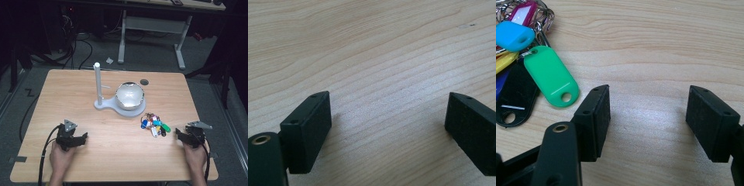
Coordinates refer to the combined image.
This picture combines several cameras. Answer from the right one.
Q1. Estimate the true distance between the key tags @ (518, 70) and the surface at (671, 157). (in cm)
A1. About 11.5 centimetres, straight-line.

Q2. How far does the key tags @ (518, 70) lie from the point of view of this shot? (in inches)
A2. Close to 4.7 inches.

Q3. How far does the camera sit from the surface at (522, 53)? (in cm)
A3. About 12.3 centimetres from the camera.

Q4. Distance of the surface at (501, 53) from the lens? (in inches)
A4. 4.9 inches or so.

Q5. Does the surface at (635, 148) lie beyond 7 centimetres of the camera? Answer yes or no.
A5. Yes.

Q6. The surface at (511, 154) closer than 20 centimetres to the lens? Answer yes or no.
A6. Yes.

